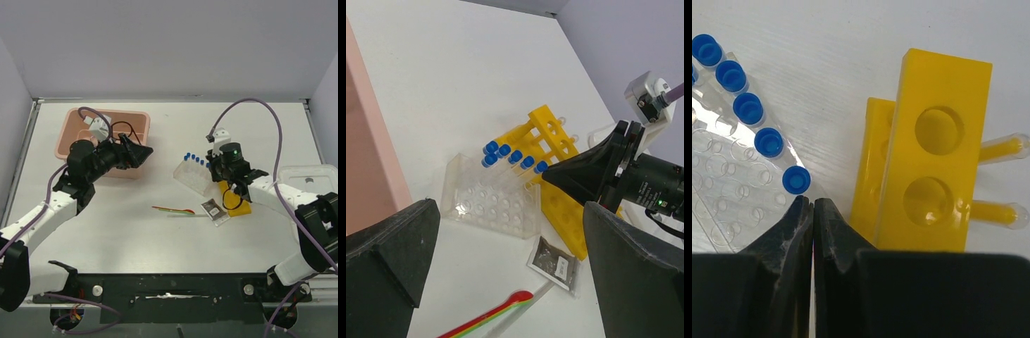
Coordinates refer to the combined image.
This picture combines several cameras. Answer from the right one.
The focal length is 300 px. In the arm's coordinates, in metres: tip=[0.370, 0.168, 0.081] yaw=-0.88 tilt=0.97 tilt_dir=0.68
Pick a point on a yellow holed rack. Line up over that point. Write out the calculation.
Yellow holed rack: pixel (937, 155)
Spot straight below the gripper: (813, 202)
Gap right in the image ≈ 0.055 m
Gap up in the image ≈ 0.022 m
Image right, in the arm's axes = (cos(yaw), sin(yaw)) = (cos(-0.88), sin(-0.88)) = (0.637, -0.771)
Image up, in the arm's axes = (-sin(yaw), cos(yaw)) = (0.771, 0.637)
Move = gap right × image right + gap up × image up = 0.055 × (0.637, -0.771) + 0.022 × (0.771, 0.637) = (0.052, -0.028) m
New position = tip + move = (0.370, 0.168) + (0.052, -0.028) = (0.422, 0.140) m
Length of the move = √(0.052² + (-0.028)²) = 0.059 m
Lined up to begin with (within 0.02 m)? 0.059 ≥ 0.02, so no
